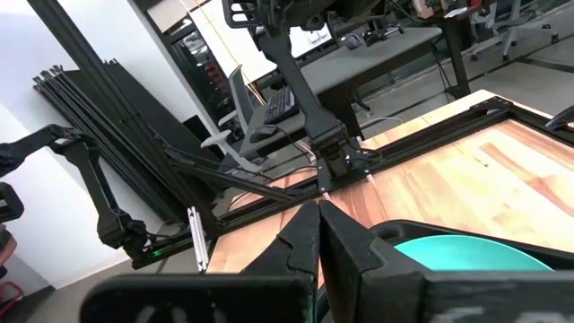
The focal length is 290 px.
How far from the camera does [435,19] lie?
2095 mm

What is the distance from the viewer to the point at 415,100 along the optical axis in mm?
2760

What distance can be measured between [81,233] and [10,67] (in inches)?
61.59

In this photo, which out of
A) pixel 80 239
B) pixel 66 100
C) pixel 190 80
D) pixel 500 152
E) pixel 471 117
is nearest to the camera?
pixel 500 152

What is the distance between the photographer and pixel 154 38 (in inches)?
123.81

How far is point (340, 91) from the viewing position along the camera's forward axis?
963 millimetres

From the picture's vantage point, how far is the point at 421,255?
394mm

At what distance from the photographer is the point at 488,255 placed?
0.343 metres

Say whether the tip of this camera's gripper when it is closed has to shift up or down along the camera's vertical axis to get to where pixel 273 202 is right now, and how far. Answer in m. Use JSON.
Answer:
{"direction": "down", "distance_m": 0.085}

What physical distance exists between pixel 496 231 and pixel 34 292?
452.0 cm

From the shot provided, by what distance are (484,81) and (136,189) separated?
11.203 feet

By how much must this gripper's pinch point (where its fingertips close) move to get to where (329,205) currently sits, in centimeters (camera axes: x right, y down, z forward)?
(0.2, -0.4, -1.1)

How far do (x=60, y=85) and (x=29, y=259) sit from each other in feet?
6.223

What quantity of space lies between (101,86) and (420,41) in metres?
0.891

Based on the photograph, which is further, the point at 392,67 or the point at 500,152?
the point at 392,67

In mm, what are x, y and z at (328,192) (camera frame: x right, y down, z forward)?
(84, 70, 663)

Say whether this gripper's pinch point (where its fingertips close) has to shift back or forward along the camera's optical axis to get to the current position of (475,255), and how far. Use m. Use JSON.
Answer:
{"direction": "forward", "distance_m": 0.244}

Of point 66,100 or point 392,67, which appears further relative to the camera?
point 66,100

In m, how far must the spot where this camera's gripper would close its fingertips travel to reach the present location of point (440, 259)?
0.348

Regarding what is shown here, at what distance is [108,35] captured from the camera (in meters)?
2.987

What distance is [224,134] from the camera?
2023 mm

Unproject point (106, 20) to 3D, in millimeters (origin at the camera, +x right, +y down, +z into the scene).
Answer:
(-1910, -1455, 2948)

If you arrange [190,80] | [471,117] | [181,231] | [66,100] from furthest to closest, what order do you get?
[190,80], [66,100], [181,231], [471,117]

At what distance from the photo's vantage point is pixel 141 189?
9.373 feet

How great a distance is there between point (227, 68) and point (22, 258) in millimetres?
2883

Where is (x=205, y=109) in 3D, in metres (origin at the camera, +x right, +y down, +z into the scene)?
(-1.059, -0.638, 3.566)

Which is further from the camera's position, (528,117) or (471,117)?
(471,117)
